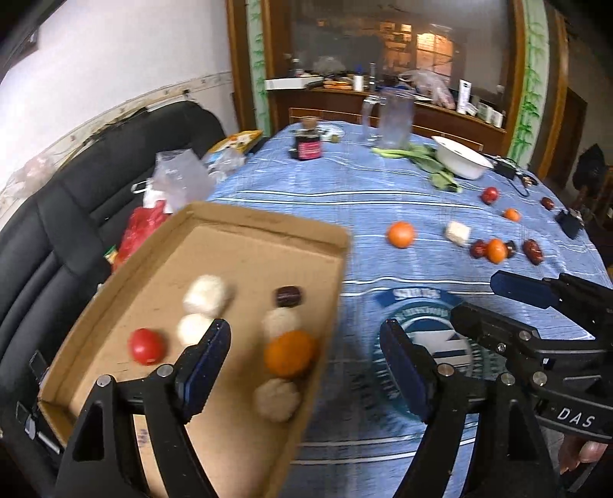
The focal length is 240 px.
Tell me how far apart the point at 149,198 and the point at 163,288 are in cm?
69.8

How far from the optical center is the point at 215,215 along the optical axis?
0.270 metres

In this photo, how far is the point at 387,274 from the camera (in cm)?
24.0

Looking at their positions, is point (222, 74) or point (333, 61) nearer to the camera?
point (333, 61)

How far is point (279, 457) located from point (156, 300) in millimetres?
183

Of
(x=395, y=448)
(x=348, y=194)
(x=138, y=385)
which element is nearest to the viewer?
(x=138, y=385)

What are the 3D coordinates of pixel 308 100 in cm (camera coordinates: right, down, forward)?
(1.3, -79.1, 99.0)

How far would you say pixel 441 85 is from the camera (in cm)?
69.6

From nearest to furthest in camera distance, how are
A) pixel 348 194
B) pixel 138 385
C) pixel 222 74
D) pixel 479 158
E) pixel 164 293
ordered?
1. pixel 138 385
2. pixel 164 293
3. pixel 348 194
4. pixel 479 158
5. pixel 222 74

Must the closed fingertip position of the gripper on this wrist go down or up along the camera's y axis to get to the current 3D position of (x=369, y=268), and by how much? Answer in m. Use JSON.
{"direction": "up", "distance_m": 0.024}

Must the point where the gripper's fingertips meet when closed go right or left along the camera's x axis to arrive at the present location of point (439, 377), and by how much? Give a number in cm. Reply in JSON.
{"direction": "right", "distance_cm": 4.9}

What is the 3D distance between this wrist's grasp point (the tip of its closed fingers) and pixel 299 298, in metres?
0.072

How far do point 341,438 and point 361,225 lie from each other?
0.803ft

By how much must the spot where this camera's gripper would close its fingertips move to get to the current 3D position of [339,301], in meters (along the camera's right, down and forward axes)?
(0.026, -0.002, 0.047)

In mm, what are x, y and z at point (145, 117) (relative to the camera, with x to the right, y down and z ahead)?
(-767, -676, 780)

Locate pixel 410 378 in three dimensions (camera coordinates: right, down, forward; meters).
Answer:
(0.040, 0.046, 0.075)

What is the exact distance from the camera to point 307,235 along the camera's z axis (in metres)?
0.250

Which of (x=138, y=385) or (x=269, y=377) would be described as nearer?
(x=138, y=385)

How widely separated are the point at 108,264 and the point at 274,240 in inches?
31.69

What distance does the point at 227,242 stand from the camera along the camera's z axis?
27.0 centimetres

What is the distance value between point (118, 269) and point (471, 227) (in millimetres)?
459

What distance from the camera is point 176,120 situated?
2.890ft

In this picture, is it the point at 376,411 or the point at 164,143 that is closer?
the point at 376,411

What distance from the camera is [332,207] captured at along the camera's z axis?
327 mm

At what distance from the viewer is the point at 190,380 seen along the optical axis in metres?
0.068

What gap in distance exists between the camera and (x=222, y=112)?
1316 millimetres

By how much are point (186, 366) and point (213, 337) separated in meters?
0.022
